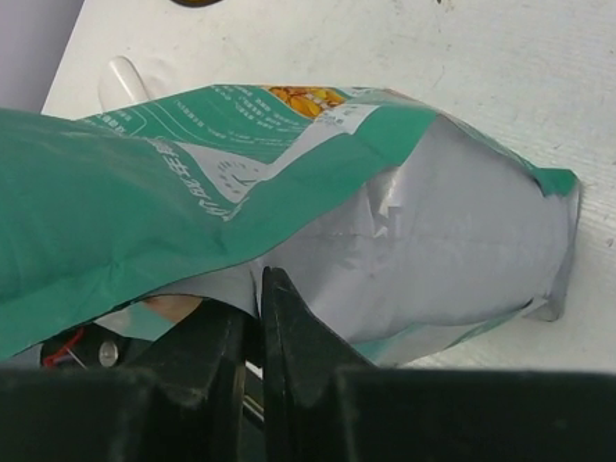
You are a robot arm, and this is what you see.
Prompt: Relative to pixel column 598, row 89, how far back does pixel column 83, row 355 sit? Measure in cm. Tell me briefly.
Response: 23.2 cm farther.

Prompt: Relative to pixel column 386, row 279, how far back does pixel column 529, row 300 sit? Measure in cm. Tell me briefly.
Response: 12.9 cm farther.

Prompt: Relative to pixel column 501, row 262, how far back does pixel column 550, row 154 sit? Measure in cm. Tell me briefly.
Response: 10.7 cm farther.

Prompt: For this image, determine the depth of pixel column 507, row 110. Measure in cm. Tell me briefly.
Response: The camera is 39.8 cm from pixel column 507, row 110.

